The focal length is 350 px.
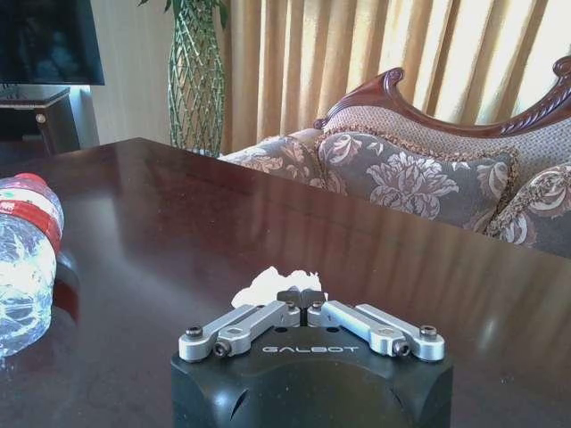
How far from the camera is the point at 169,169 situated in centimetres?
48.4

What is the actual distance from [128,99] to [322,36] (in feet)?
4.547

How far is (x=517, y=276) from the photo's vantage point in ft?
0.968

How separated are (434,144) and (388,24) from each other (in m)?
0.924

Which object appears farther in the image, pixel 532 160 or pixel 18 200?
pixel 532 160

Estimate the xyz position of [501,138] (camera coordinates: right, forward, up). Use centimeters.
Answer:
(81.7, 128.6, 28.8)

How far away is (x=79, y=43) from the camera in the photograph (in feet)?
6.128

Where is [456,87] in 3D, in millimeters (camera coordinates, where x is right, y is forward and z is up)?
(894, 1775, 657)

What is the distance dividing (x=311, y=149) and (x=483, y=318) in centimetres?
124.0

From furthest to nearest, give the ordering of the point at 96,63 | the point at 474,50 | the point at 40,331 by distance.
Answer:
the point at 96,63, the point at 474,50, the point at 40,331

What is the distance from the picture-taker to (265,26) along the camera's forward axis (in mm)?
2218

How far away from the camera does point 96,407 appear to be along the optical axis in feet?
0.575

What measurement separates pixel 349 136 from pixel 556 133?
701 millimetres

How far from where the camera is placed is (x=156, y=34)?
2455 millimetres

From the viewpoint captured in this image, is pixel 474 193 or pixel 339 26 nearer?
pixel 474 193

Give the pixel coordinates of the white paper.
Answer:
(277, 283)

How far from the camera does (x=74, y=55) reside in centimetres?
188.4

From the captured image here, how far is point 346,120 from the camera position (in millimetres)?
1520
